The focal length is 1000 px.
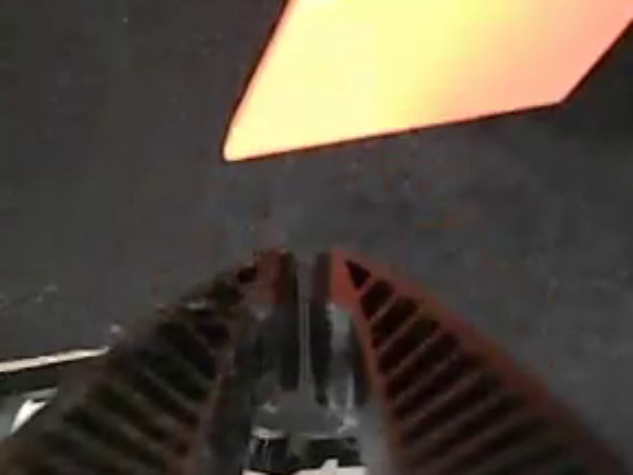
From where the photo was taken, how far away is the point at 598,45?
11.8 centimetres

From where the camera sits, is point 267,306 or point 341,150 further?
point 341,150

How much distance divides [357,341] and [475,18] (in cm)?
4.0

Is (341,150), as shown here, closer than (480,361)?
No

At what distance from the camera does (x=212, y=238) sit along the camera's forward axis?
170 mm

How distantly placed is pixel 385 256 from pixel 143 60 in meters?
0.05

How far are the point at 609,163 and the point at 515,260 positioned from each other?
2.7 cm

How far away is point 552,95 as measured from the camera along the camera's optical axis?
0.13m

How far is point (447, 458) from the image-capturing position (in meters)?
0.10

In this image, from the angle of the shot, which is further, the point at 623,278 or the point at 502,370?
the point at 623,278

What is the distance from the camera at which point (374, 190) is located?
0.499ft

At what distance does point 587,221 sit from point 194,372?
0.230ft

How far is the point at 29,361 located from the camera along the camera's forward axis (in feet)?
0.73

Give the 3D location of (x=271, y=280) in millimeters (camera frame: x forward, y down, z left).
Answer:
(124, 5, 6)

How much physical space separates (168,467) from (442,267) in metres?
0.08

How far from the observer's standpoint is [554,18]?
115 millimetres

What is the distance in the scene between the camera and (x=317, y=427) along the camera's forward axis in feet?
0.71

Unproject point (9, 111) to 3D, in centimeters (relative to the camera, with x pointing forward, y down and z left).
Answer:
(15.3, -1.9, 4.7)

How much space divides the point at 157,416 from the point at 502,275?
3.09 inches

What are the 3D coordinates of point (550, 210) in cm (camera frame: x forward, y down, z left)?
(14.9, -0.4, -3.5)

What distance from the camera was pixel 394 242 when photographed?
0.532ft
